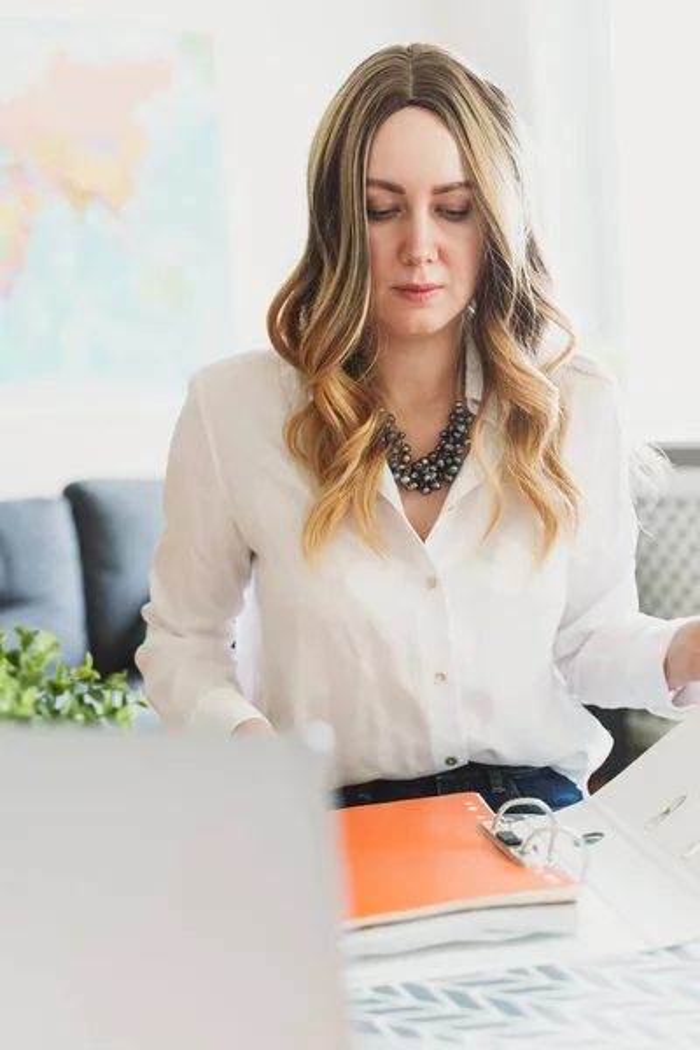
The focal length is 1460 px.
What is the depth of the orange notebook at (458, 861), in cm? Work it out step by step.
Opposite edges: (348, 916), (576, 884)
Actual size ~ 16.2 cm
Size in the image = sqrt((576 - 348)**2 + (916 - 884)**2) = 230 px
Depth = focal length * actual size / size in the image = 1460 * 16.2 / 230 = 102.8 cm
